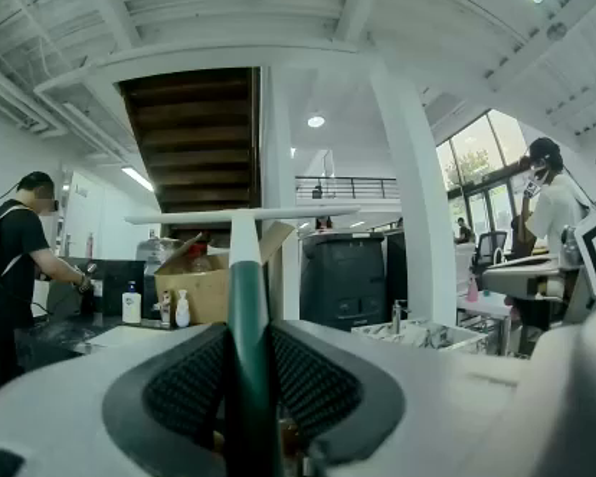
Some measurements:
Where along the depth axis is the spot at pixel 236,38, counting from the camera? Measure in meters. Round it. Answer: It's 1.13 meters away.
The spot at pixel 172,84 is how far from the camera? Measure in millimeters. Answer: 1420 millimeters.
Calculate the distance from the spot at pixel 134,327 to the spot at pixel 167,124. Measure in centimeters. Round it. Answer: Close to 192 centimeters.
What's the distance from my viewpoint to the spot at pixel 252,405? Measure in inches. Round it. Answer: Maybe 3 inches.
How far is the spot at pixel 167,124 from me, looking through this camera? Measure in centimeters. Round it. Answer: Estimated at 173 centimeters.
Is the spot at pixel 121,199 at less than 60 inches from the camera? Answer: no
